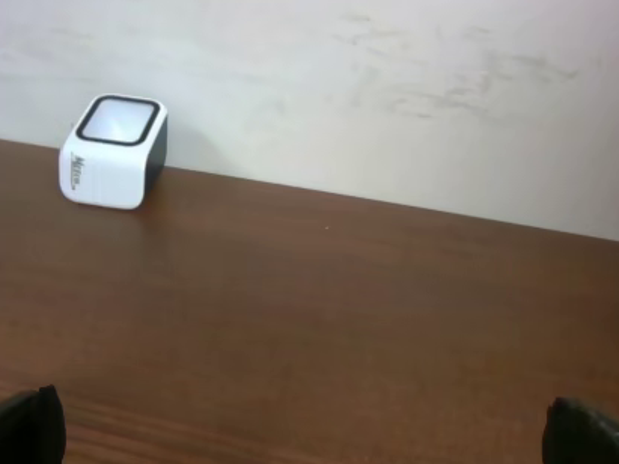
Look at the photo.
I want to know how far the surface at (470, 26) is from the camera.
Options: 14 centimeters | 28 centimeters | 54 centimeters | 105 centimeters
54 centimeters

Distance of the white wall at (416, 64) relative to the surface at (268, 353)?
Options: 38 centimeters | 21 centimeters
38 centimeters

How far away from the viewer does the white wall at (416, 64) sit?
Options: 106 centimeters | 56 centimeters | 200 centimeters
56 centimeters

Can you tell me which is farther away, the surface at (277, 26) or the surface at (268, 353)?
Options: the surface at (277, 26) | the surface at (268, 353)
the surface at (277, 26)

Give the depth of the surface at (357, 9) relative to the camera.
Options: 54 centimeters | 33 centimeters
54 centimeters

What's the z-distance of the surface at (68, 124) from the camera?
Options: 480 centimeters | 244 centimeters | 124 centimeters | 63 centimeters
63 centimeters

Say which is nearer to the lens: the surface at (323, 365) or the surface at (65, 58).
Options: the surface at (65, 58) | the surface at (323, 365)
the surface at (323, 365)

